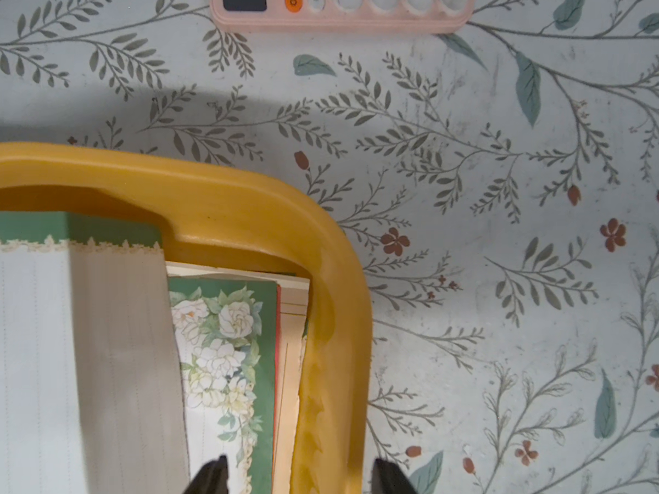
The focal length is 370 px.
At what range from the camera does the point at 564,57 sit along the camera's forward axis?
23.4 centimetres

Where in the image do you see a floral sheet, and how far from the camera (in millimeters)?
(217,348), 162 millimeters

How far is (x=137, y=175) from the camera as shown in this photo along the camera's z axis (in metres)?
0.126

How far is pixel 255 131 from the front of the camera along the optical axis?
0.651ft

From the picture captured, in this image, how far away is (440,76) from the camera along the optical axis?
22.0 centimetres

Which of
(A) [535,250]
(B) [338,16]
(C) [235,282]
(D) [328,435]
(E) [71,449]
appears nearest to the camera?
(E) [71,449]

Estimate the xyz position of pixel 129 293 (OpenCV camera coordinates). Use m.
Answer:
(-0.079, 0.017, 0.139)

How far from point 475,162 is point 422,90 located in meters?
0.048

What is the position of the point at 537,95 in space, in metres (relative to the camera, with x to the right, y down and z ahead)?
(0.119, -0.081, 0.229)

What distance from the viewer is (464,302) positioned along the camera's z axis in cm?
20.9

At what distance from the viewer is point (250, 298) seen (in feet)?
0.548

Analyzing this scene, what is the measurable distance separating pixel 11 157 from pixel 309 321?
0.411 ft

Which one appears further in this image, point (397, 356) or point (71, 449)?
point (397, 356)

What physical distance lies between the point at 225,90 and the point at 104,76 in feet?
0.200

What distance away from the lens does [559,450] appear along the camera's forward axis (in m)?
0.209

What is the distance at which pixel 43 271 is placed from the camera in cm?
11.5

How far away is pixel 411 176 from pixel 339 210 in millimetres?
45

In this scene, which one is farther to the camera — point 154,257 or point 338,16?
point 338,16
